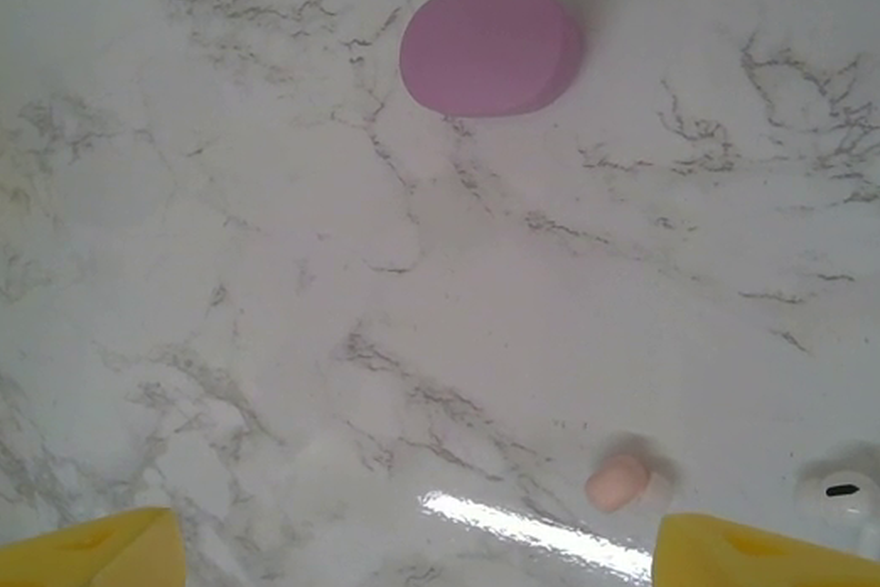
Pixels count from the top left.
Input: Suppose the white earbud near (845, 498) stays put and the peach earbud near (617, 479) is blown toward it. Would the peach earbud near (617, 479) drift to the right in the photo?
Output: yes
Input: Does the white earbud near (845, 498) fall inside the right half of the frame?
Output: yes
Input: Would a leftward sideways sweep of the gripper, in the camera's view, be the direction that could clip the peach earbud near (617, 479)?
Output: no
